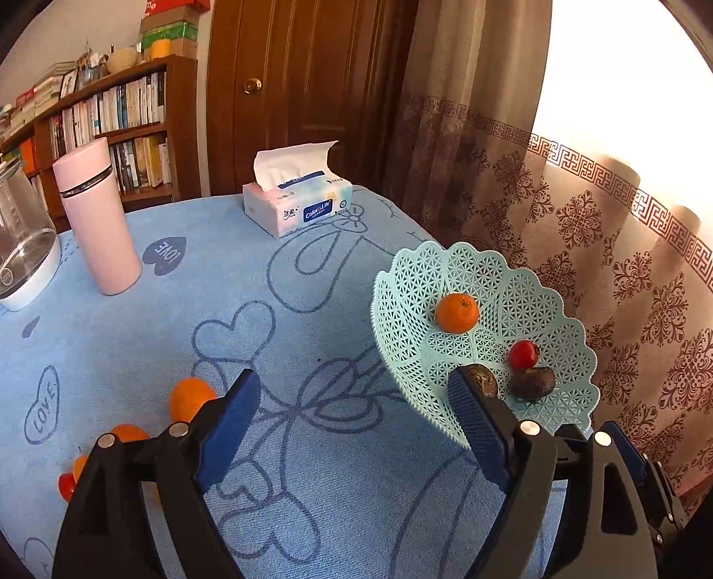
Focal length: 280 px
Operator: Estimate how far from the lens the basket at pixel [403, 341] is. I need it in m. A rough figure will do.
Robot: about 0.23 metres
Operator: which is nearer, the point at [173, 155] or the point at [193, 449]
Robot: the point at [193, 449]
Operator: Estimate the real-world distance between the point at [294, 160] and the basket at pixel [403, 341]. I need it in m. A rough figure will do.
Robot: about 0.27 metres
